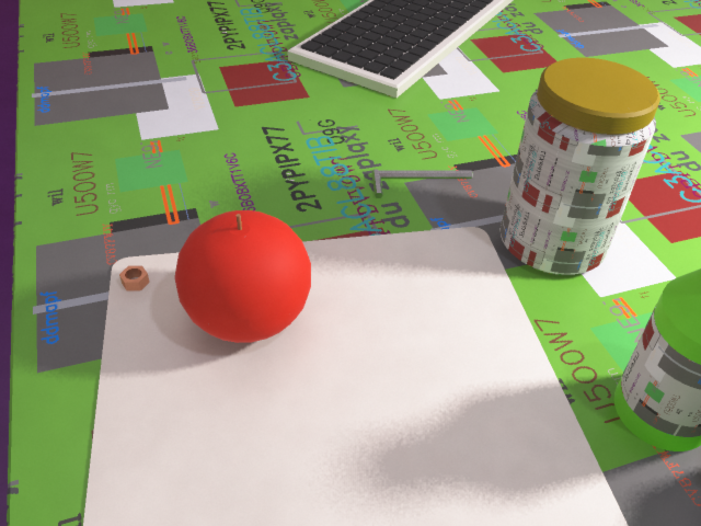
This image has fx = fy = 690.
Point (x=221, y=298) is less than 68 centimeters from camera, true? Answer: yes
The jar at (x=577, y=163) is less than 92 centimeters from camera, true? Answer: yes
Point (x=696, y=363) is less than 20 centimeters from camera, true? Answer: no
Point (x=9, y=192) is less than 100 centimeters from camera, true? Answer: no
